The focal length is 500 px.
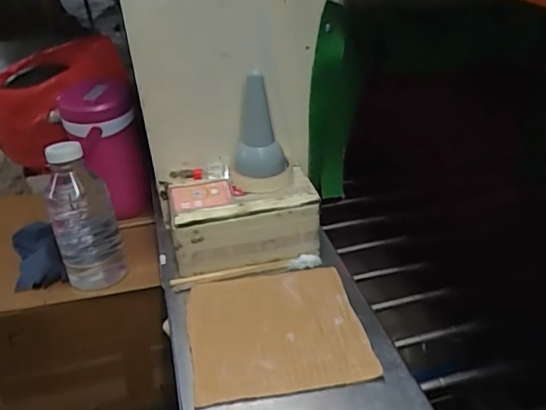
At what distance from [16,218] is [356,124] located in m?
0.621

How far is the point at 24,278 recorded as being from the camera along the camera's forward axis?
0.798 m

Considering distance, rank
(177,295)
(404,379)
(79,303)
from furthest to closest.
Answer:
(79,303)
(177,295)
(404,379)

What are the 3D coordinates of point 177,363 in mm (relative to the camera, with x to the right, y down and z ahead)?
(-103, 171, 540)

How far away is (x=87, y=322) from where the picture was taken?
2.542 ft

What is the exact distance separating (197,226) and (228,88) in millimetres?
182

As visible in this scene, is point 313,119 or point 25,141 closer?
point 313,119

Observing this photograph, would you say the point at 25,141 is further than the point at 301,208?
Yes

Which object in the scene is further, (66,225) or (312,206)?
(66,225)

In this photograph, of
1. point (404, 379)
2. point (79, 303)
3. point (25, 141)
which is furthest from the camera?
point (25, 141)

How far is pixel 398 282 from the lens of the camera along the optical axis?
28.43 inches

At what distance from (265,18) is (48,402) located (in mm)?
707

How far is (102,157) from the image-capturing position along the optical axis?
0.860 m

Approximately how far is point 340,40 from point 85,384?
68.4 centimetres

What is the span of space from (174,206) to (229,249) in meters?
0.091

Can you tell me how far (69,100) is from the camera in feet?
2.569

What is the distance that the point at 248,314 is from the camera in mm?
577

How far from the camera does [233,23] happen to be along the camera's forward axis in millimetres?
593

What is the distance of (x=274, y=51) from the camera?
2.124ft

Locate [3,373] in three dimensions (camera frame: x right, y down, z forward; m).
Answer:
(-0.423, 0.264, 0.783)

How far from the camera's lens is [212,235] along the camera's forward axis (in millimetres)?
630

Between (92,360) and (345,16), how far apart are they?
2.146ft

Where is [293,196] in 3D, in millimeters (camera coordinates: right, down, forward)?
(27, -11, 653)
